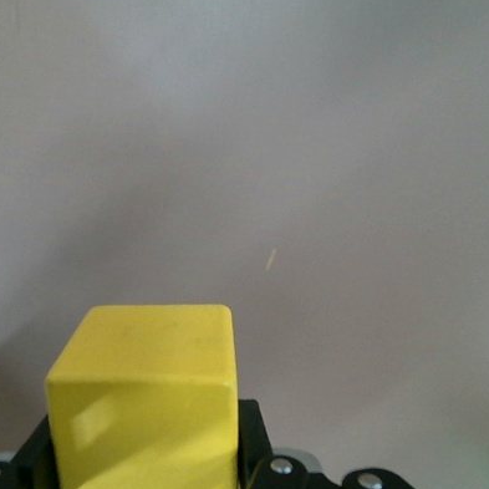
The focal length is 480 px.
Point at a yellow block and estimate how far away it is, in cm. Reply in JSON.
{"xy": [142, 385], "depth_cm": 12.1}
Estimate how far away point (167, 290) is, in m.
0.45
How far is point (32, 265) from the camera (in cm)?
43.9
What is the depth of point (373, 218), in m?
0.44
